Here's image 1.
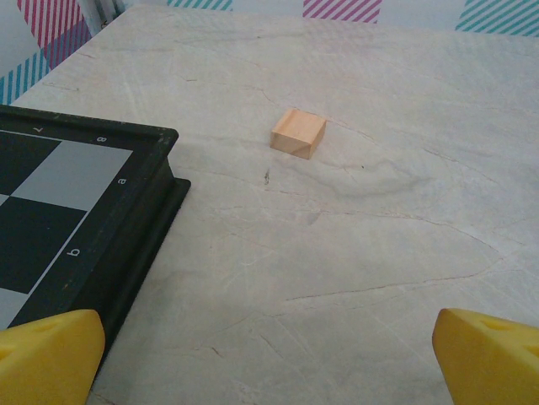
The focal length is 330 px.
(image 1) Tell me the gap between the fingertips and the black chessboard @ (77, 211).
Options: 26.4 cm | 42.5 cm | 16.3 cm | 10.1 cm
10.1 cm

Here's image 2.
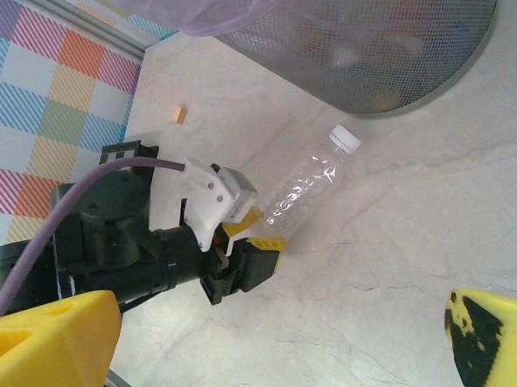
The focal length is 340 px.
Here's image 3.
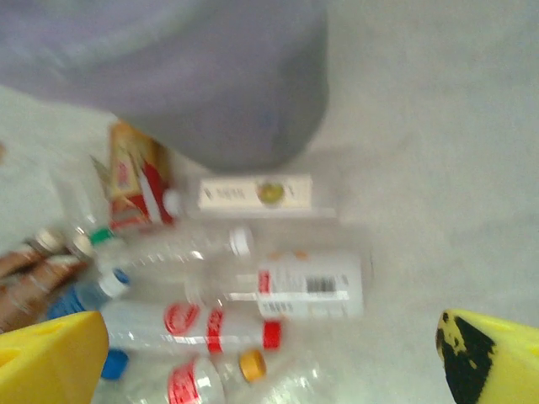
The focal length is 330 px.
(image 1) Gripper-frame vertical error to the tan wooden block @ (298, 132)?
1.8 cm up

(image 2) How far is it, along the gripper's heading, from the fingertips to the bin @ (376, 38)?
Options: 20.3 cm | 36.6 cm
20.3 cm

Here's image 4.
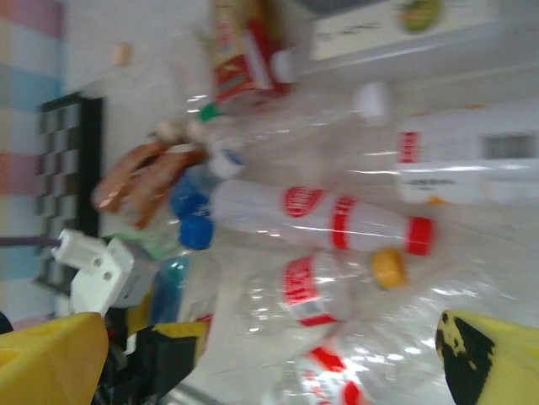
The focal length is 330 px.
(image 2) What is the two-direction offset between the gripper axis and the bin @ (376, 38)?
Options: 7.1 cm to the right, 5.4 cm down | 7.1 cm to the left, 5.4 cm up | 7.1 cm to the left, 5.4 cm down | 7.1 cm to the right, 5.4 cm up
7.1 cm to the right, 5.4 cm up

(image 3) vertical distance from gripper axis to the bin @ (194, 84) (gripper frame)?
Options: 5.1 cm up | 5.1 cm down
5.1 cm up

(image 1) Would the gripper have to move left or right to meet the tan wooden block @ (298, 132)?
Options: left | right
right

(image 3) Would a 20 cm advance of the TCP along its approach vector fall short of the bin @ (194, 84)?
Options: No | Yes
No

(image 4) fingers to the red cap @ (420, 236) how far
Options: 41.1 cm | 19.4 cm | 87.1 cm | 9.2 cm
19.4 cm

